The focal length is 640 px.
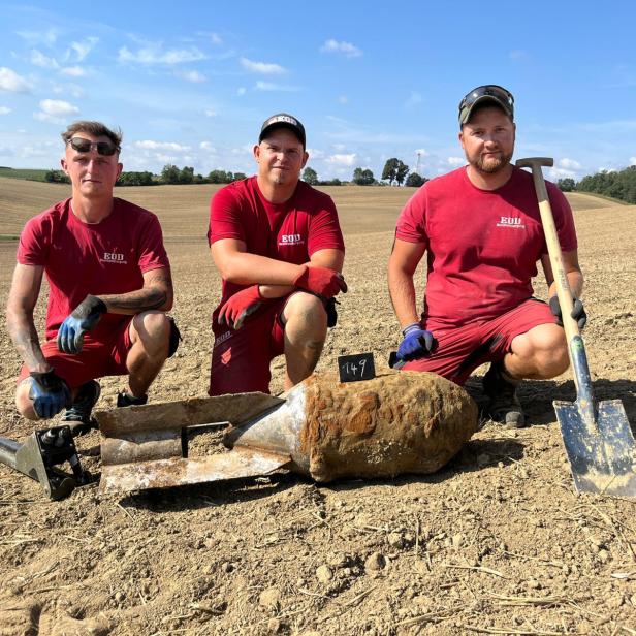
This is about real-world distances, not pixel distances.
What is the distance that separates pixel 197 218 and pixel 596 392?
33210 mm

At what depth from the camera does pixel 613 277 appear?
28.8 feet

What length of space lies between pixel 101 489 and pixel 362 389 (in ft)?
4.13

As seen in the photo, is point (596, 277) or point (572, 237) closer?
point (572, 237)

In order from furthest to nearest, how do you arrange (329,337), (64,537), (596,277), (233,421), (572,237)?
(596,277) → (329,337) → (572,237) → (233,421) → (64,537)

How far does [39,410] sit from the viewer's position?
11.1 ft

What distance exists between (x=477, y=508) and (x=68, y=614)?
5.23 ft

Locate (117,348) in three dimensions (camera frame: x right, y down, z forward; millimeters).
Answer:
(-1214, 184, 3848)

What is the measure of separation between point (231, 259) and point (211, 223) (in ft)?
1.32

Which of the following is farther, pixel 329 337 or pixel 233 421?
pixel 329 337

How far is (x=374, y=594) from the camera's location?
217cm

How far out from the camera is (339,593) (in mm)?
2193

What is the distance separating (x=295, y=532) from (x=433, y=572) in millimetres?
572

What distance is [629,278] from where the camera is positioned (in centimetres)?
852

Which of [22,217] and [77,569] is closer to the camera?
[77,569]

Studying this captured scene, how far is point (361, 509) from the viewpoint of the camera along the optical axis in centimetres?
269

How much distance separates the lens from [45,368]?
3443mm

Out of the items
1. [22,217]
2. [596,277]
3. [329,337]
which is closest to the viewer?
[329,337]

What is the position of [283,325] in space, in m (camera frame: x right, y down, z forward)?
(-0.21, 0.05, 3.79)

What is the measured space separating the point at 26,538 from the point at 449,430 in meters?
1.91

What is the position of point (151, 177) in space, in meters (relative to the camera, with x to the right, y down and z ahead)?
(-14.36, -12.14, 54.81)

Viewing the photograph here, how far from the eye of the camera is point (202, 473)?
2896mm

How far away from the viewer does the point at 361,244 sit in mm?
20984
